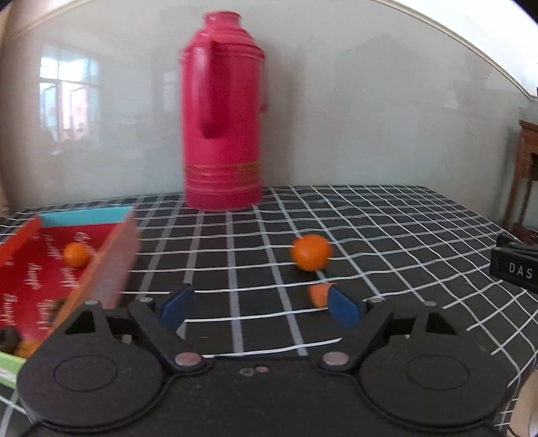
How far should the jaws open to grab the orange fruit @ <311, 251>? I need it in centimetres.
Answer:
Probably around 4 cm.
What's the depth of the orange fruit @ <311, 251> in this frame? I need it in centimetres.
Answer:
It's roughly 25 cm from the lens.
